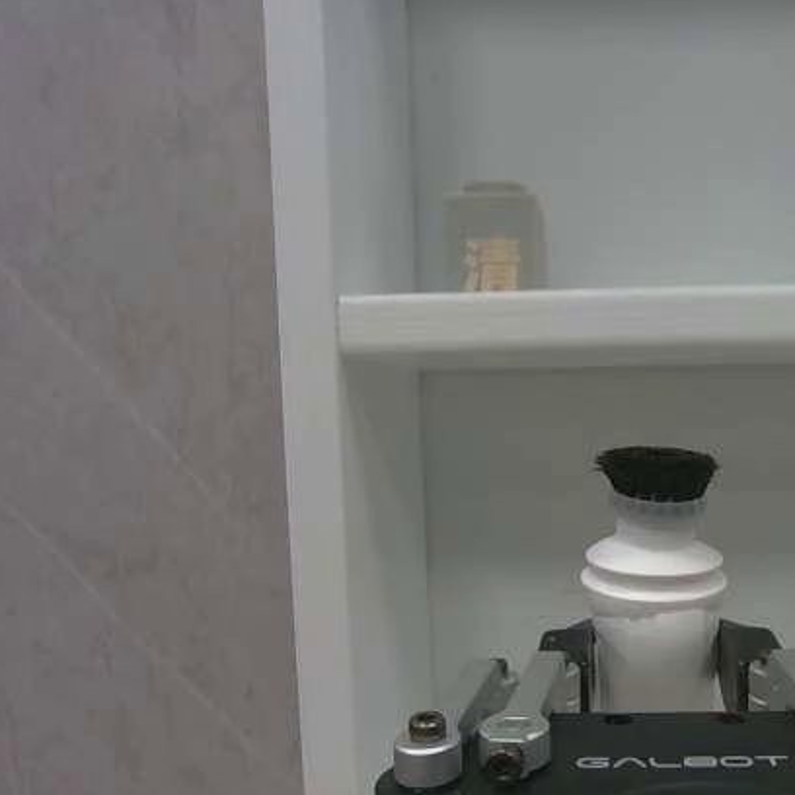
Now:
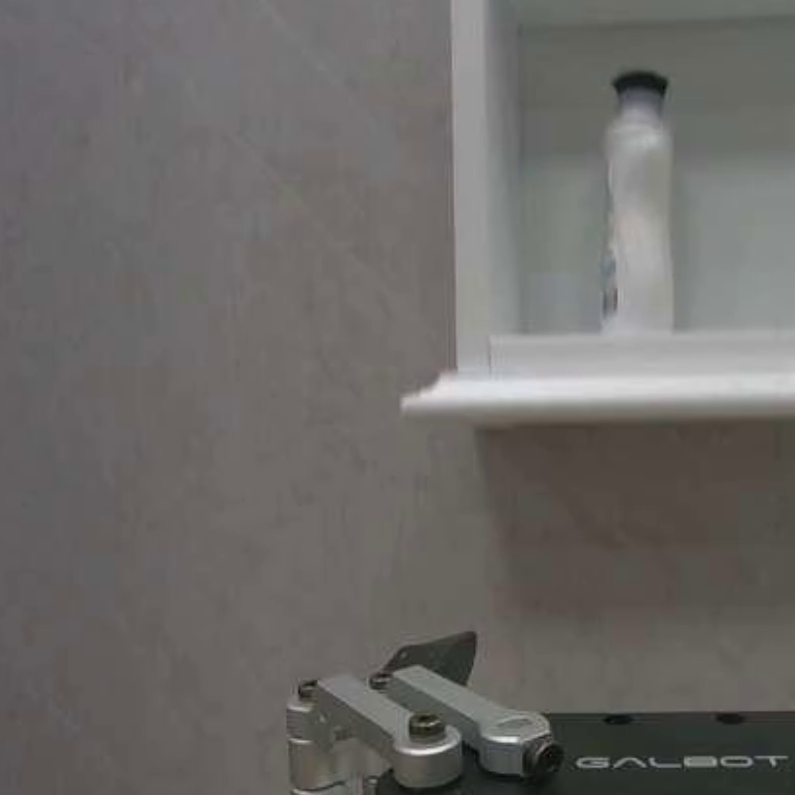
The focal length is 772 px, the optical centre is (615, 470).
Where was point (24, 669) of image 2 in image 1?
out of view
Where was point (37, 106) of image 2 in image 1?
out of view
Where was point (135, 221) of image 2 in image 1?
out of view
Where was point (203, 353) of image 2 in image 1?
out of view
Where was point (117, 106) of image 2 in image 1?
out of view
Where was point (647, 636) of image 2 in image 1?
out of view
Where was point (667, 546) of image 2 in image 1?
out of view
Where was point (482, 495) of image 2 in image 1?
out of view
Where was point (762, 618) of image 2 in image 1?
out of view
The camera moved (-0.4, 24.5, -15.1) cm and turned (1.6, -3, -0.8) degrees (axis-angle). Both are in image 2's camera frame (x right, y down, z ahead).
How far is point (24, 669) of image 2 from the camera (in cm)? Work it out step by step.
Match in image 1: out of view, so can't triangulate
Estimated depth ~ 53.0 cm
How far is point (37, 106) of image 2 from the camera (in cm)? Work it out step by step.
Match in image 1: out of view, so can't triangulate
Estimated depth ~ 51.8 cm
